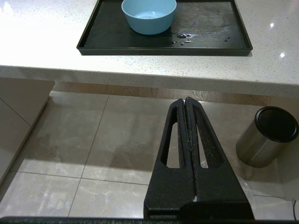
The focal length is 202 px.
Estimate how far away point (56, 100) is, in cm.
143.3
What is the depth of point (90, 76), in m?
0.41
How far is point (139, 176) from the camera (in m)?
1.12
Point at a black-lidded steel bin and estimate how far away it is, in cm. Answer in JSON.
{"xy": [266, 137], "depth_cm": 92.6}
